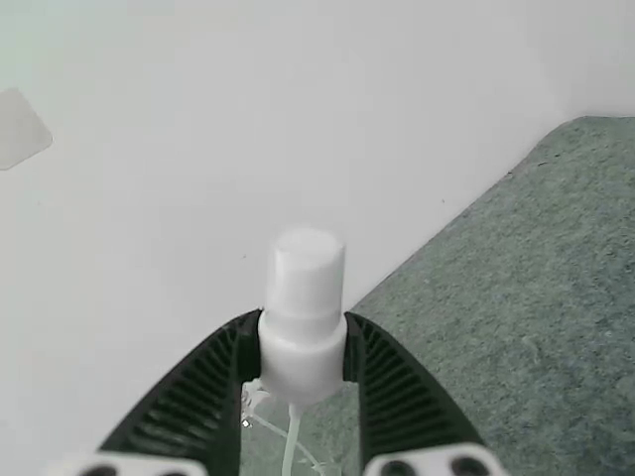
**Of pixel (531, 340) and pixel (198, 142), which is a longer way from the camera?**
The farther one is pixel (198, 142).

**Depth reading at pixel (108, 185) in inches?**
Around 13.5 inches.

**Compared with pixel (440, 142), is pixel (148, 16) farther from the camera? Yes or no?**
no

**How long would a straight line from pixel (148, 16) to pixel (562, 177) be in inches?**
Just about 12.5 inches.

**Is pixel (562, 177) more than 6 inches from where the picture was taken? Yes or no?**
yes

